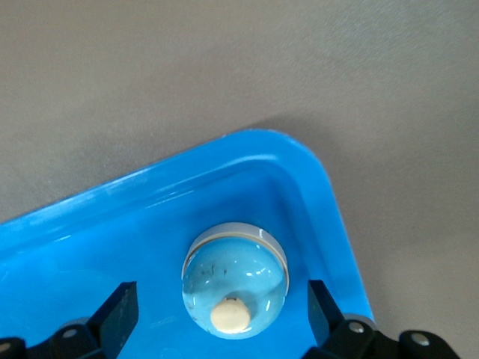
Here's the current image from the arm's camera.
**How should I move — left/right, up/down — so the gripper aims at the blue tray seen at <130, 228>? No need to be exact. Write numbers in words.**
left six centimetres and up three centimetres

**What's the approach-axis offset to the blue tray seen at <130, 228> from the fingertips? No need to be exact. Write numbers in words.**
two centimetres

